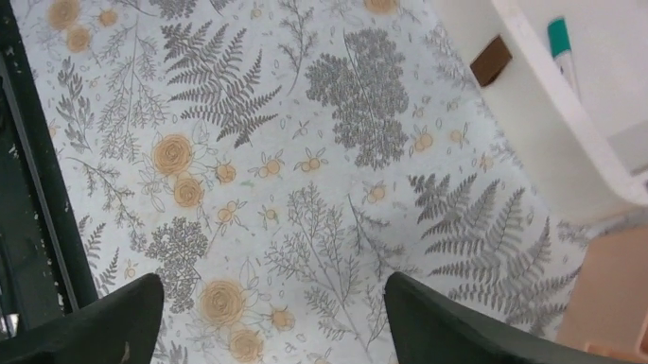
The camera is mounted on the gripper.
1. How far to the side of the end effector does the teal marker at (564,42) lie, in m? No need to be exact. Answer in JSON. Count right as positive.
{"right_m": 0.23}
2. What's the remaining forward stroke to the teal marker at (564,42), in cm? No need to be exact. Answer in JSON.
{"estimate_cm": 23}
